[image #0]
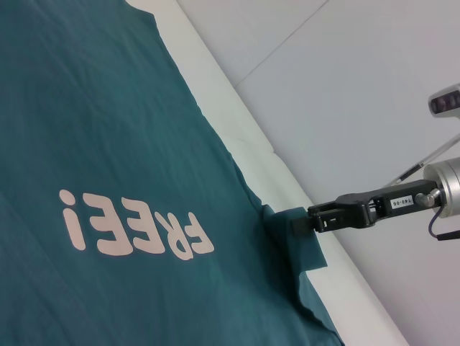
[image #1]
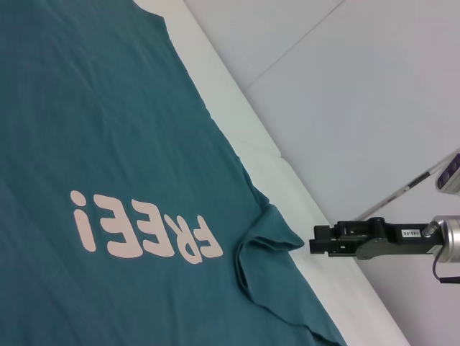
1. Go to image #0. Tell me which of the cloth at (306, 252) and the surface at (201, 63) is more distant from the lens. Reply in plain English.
Measured from the camera, the farther of the cloth at (306, 252) and the surface at (201, 63) is the surface at (201, 63).
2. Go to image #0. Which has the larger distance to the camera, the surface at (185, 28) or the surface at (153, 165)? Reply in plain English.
Depth comparison of the surface at (185, 28) and the surface at (153, 165): the farther is the surface at (185, 28).
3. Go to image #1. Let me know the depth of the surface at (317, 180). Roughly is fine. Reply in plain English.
The surface at (317, 180) lies at roughly 34 inches from the camera.
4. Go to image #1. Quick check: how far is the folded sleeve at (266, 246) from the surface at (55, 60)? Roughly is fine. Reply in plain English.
The Euclidean distance from the folded sleeve at (266, 246) to the surface at (55, 60) measures 12 inches.
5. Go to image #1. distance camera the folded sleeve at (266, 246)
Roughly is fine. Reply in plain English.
The folded sleeve at (266, 246) sits 20 inches from the camera.
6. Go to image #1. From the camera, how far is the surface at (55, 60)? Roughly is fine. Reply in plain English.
The camera's distance to the surface at (55, 60) comes out to 16 inches.
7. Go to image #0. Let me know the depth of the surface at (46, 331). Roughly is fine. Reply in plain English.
Along the camera's viewing axis, the surface at (46, 331) is 9 inches out.
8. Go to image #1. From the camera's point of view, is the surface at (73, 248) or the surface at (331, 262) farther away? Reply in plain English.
Checking the surface at (331, 262) against the surface at (73, 248), the farther from the camera turns out to be the surface at (331, 262).
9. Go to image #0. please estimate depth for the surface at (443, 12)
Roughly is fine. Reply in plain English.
The surface at (443, 12) is at a depth of 30 inches.
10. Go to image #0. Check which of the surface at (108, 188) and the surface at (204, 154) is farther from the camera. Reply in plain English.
Of the surface at (108, 188) and the surface at (204, 154), the one farther from the camera is the surface at (204, 154).
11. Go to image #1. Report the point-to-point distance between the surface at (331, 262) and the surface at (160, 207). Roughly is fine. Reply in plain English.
The segment joining the surface at (331, 262) and the surface at (160, 207) has a length of 15 inches.
